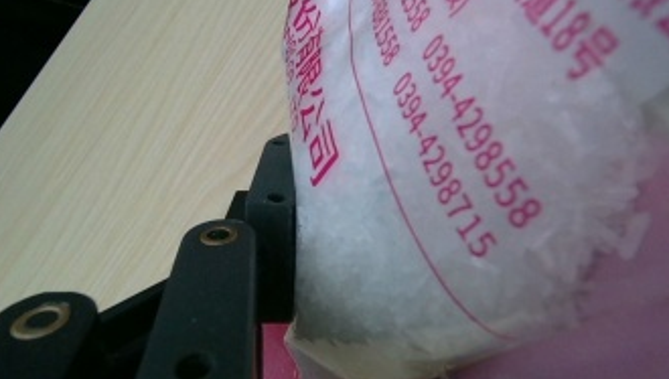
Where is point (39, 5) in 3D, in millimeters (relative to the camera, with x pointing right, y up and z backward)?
(-1070, 670, -1561)

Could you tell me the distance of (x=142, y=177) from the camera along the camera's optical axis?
259 millimetres

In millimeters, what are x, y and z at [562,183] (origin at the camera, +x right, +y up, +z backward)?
(25, 1, -47)

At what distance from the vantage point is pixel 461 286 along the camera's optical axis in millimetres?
57

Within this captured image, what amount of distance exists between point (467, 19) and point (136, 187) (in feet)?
0.800

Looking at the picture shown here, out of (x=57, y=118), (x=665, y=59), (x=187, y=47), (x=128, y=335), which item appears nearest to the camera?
(x=665, y=59)

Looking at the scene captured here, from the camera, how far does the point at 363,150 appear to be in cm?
6.9

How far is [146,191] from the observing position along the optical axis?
252 mm

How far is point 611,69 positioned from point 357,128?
3.7cm

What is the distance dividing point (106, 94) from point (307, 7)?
0.962 ft

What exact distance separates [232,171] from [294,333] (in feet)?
0.475

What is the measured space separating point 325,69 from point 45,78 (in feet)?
1.462

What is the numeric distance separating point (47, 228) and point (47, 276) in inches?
1.60

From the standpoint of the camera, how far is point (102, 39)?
1.228ft

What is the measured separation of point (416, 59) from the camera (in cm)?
6.3

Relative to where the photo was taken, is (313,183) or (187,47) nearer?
(313,183)

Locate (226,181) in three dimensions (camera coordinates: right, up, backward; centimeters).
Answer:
(-5.3, 0.4, -21.7)

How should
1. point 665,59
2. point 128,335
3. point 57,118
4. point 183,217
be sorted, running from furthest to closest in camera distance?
point 57,118 > point 183,217 > point 128,335 > point 665,59

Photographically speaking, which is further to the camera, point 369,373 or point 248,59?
point 248,59

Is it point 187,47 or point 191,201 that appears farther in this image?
point 187,47

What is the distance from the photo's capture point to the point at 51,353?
0.182ft

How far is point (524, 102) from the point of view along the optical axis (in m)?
0.050

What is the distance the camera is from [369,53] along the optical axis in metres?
0.071
